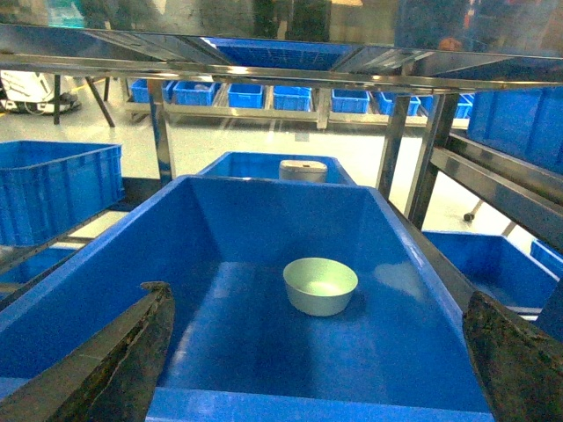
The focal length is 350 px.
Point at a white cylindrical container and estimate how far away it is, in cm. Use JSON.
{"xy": [303, 170], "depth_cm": 93.4}
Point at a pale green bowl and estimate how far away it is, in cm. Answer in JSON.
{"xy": [320, 286], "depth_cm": 61.0}
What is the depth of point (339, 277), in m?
0.60
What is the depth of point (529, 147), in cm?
73.4
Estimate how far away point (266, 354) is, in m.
0.46
